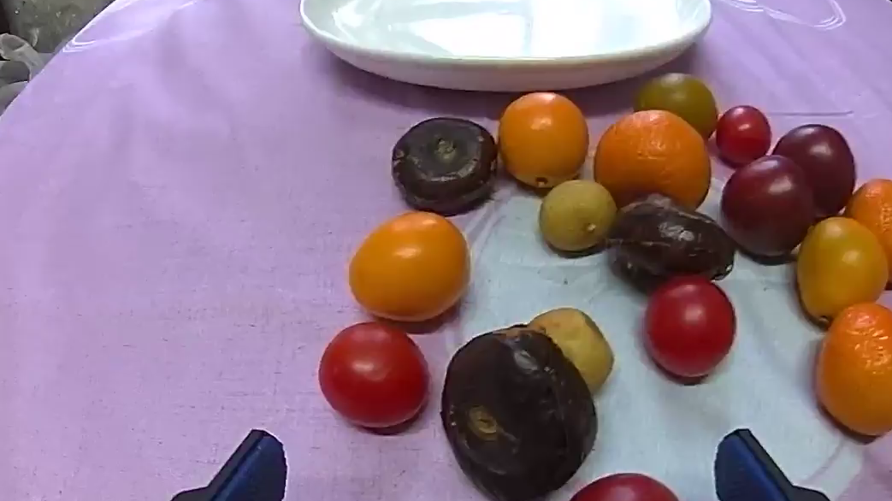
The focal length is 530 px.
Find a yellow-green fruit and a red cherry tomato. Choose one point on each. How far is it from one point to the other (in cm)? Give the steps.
Yellow-green fruit: at (565, 327), depth ≈ 14.7 cm
Red cherry tomato: at (375, 377), depth ≈ 13.5 cm
Difference in the image plane ≈ 5.3 cm
Depth difference = 14.7 - 13.5 = 1.2 cm
Total distance = √(difference in the image plane² + depth difference²) = √(5.3² + 1.2²) = 5.4 cm
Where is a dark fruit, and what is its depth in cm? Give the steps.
Pixel: (517, 412)
Edge pixels: (468, 342), (563, 484)
Apparent size = √((563 - 468)² + (484 - 342)²) = 171 px
Real size ≈ 4.2 cm
Distance = focal length × real size / apparent size = 530 × 4.2 / 171 = 13.0 cm
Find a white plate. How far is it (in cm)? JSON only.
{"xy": [461, 10], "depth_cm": 31.4}
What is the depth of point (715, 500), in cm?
13.5
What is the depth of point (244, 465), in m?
0.092
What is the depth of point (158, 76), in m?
0.282
